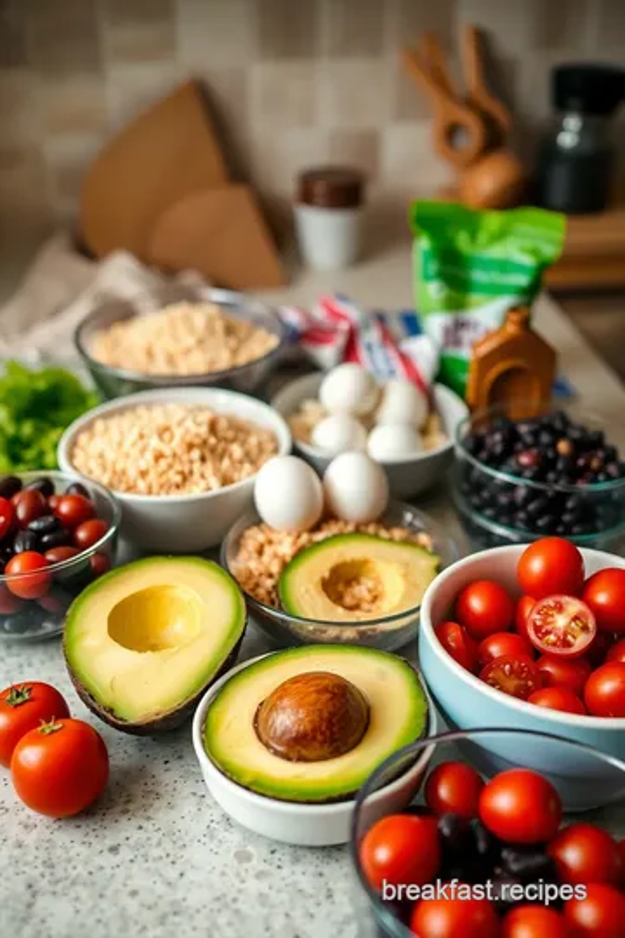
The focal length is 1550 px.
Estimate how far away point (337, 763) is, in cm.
76.4
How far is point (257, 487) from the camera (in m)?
0.955
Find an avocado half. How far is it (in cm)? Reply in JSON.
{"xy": [325, 773], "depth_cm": 76.0}
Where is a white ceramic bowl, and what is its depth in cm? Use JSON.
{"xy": [296, 813], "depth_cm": 75.3}
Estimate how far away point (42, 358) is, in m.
1.219
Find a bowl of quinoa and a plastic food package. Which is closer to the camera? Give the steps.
Bowl of quinoa: at (176, 461), depth ≈ 97.7 cm
Plastic food package: at (476, 273), depth ≈ 113.4 cm
Comparison: 97.7 < 113.4
Closer to the camera: bowl of quinoa
